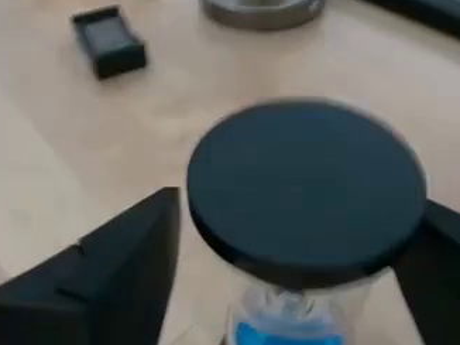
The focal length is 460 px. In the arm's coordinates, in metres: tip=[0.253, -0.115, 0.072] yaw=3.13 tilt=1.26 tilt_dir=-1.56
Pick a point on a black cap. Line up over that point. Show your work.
Black cap: pixel (304, 188)
Going straight down, the gripper lands at: (280, 204)
Error right in the picture ≈ 0.002 m
Error up in the picture ≈ -0.016 m (measured parallel to the ground, though from here the point appears above the landing spot)
Picture right, in the arm's axes = (cos(yaw), sin(yaw)) = (cos(3.13), sin(3.13)) = (-1.000, 0.012)
Picture up, in the arm's axes = (-sin(yaw), cos(yaw)) = (-0.012, -1.000)
Move = error right × picture right + error up × picture up = 0.002 × (-1.000, 0.012) + (-0.016) × (-0.012, -1.000) = (-0.002, 0.016) m
New position = tip + move = (0.253, -0.115) + (-0.002, 0.016) = (0.251, -0.099) m
Length of the move = √((-0.002)² + 0.016²) = 0.016 m
Lined up before the move (within 0.02 m)? 0.016 < 0.02, so yes
